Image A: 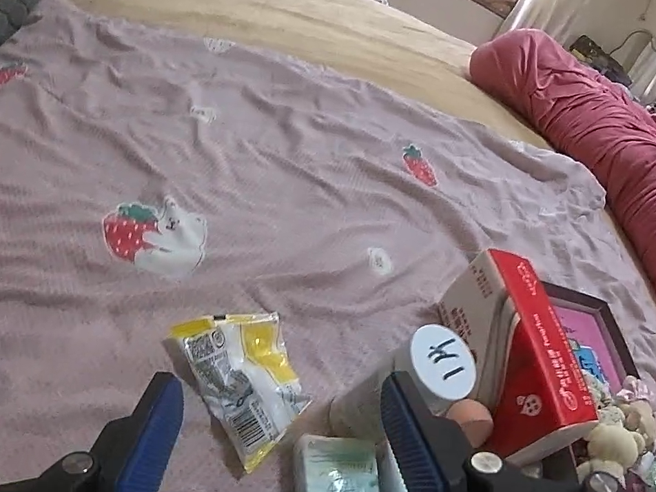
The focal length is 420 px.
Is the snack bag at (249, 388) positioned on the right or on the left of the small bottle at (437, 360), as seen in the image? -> left
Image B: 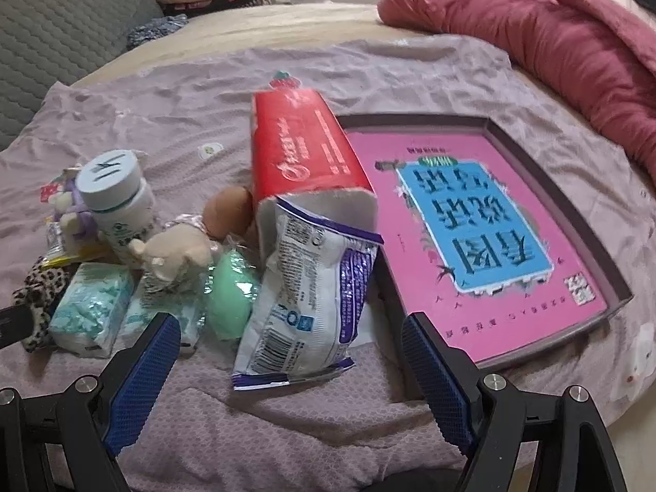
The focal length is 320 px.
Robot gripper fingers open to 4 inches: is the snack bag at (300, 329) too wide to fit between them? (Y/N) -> N
